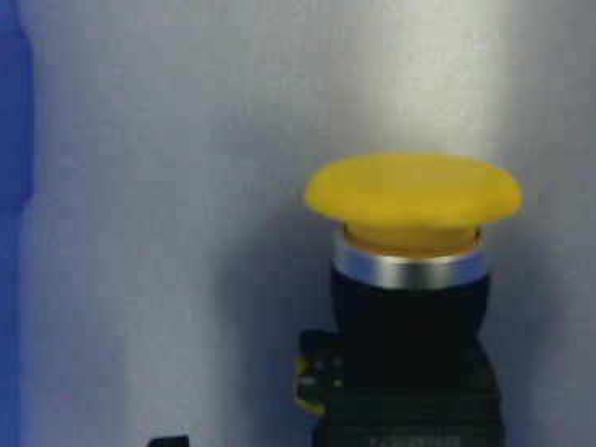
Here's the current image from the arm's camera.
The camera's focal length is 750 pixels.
Question: What's the depth to the surface at (294, 438)? No need to be exact. Answer in a sentence.
Answer: In this image, the depth of the surface at (294, 438) is roughly 17 centimeters.

Question: Who's farther from the camera here, the surface at (302, 113) or the yellow button at (411, 326)? Answer in a sentence.
Answer: Between the surface at (302, 113) and the yellow button at (411, 326), the greater distance from the camera belongs to the surface at (302, 113).

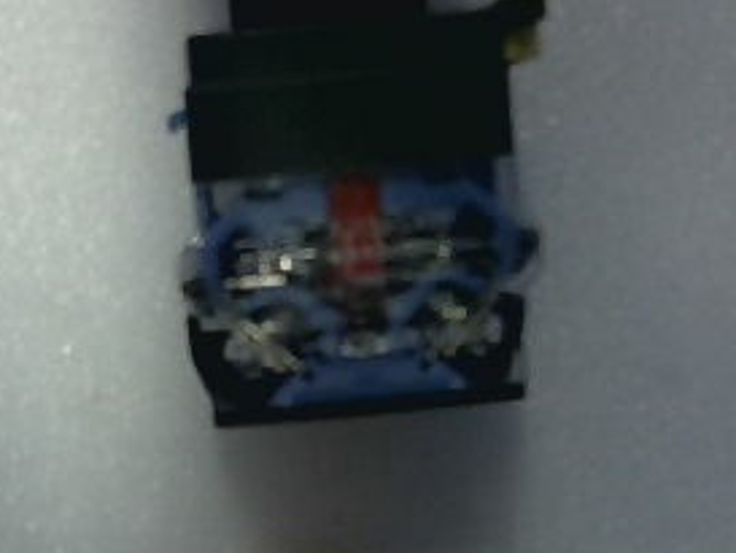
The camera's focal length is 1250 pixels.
Question: What's the depth to the surface at (580, 476)? No need to be exact. Answer in a sentence.
Answer: In this image, the depth of the surface at (580, 476) is roughly 16 centimeters.

Question: Who's farther from the camera here, the surface at (195, 117) or the surface at (66, 292)? Answer in a sentence.
Answer: Between the surface at (195, 117) and the surface at (66, 292), the greater distance from the camera belongs to the surface at (66, 292).

